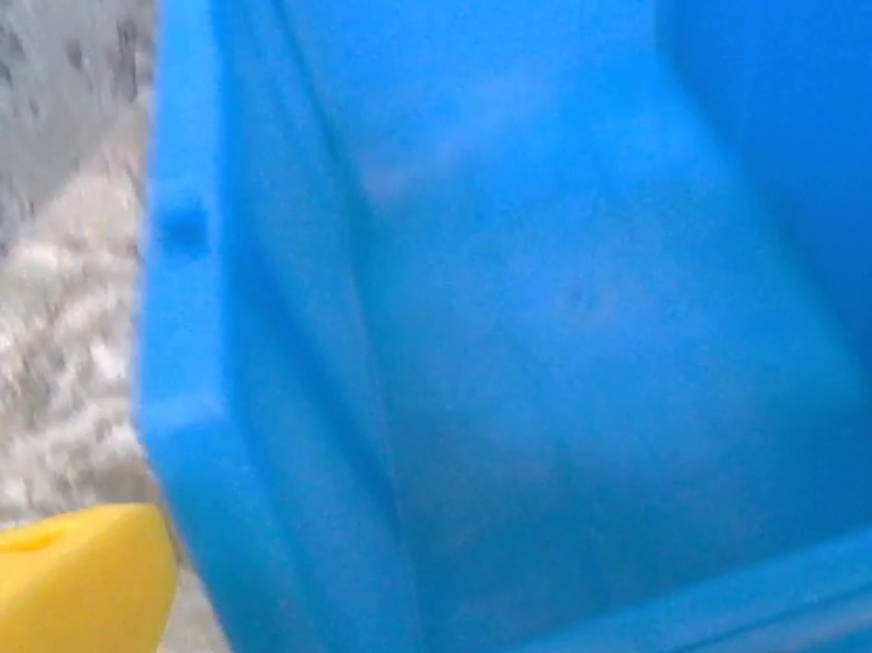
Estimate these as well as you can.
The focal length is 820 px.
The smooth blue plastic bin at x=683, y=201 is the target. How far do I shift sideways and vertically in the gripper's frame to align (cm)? right: 3.7 cm and down: 2.8 cm
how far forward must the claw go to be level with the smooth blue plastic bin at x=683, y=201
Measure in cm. 17.3 cm
